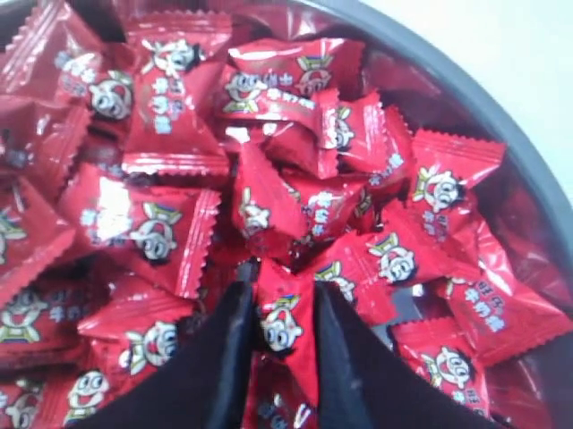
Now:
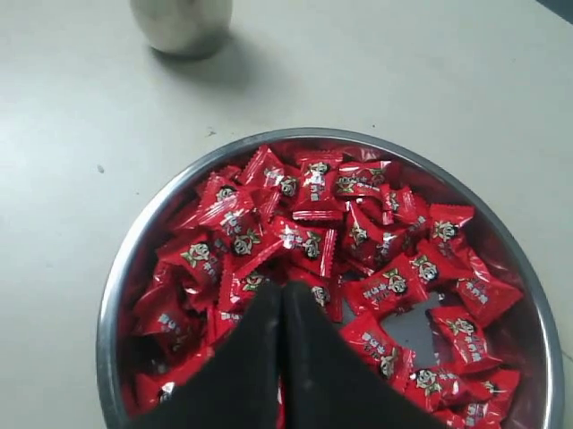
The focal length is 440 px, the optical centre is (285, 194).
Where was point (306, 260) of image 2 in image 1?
[145, 265]
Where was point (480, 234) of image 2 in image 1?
[508, 197]
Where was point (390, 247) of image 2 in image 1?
[330, 218]
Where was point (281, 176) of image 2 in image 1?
[93, 72]
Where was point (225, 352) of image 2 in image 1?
on the gripper
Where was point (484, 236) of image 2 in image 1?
[514, 200]
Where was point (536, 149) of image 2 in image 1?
out of view
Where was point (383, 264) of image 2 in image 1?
[314, 252]
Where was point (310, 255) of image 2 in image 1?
[150, 255]
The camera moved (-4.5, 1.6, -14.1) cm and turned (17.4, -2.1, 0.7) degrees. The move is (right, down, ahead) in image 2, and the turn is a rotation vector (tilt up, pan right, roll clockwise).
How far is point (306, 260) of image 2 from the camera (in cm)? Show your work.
In image 1: (145, 265)
Lens distortion: small
Corrected for the turn = (145, 265) rotated by (-17.4, 2.1, -0.7) degrees = (151, 414)
Parallax in x = 151 − 306 = -155 px
Pixels from centre = 151 − 285 = -134 px
Depth = (focal length × move right − pixels from centre × move ahead) / parallax = (440 × (-4.5) − (-134) × (-14.1)) / (-155) = (-1980 − 1889.4) / (-155) = -3869.4 / (-155) = 25.0 cm
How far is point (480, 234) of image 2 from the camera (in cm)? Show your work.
In image 1: (508, 197)
Lens distortion: small
Corrected for the turn = (508, 197) rotated by (-17.4, 2.1, -0.7) degrees = (541, 334)
Parallax in y = 334 − 234 = 100 px
Pixels from centre = 334 − 194 = 140 px
Depth = (focal length × move down − pixels from centre × move ahead) / parallax = (440 × 1.6 − 140 × (-14.1)) / 100 = (704 − (-1974)) / 100 = 2678 / 100 = 26.8 cm
